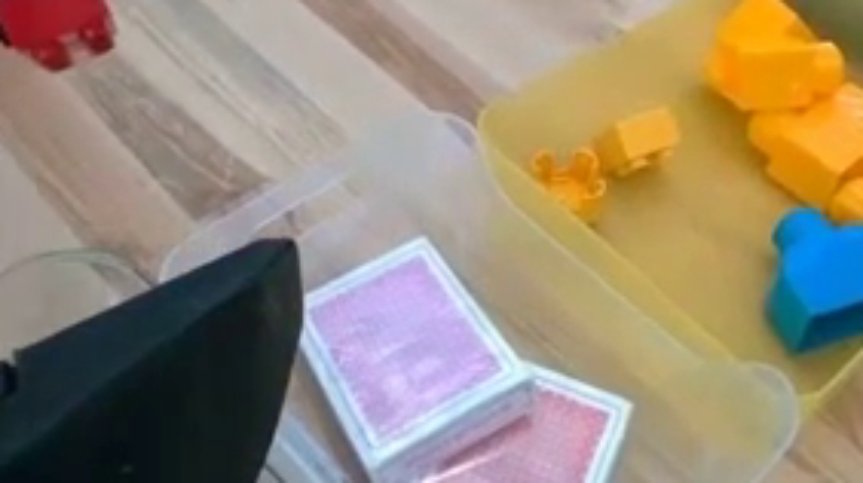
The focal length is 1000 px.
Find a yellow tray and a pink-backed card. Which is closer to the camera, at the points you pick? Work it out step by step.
Yellow tray: pixel (680, 236), depth ≈ 48.7 cm
Pink-backed card: pixel (423, 374), depth ≈ 37.2 cm
Comparison: 37.2 < 48.7
Answer: pink-backed card
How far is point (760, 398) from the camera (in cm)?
35.3
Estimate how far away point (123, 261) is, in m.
0.436
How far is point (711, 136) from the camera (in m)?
0.538
